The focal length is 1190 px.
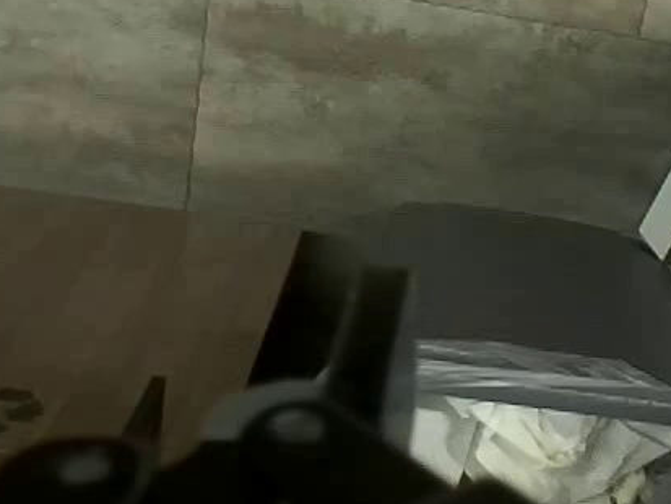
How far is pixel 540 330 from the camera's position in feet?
3.285

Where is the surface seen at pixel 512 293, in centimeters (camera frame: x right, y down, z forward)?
(16.4, 3.8, 109.0)

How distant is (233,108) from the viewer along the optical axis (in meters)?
1.325

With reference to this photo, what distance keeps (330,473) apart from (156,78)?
4.074ft

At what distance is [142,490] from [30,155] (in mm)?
1298

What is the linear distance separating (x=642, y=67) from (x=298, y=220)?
1.384ft

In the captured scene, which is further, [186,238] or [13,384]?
[186,238]

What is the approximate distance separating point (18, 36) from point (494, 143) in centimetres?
52.1

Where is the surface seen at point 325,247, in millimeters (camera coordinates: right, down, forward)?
(-8, -5, 1275)

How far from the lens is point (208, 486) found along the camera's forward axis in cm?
11.8

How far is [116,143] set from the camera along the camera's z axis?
135.2cm

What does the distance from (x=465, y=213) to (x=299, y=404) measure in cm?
123.3

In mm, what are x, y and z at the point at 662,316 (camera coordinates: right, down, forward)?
(304, 60, 1081)

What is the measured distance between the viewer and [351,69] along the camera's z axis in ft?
4.254

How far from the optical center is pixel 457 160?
1.323 metres

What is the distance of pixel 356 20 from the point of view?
1.276m

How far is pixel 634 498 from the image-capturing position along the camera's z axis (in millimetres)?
1033

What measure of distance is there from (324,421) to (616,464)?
940 millimetres

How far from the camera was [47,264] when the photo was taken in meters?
1.130
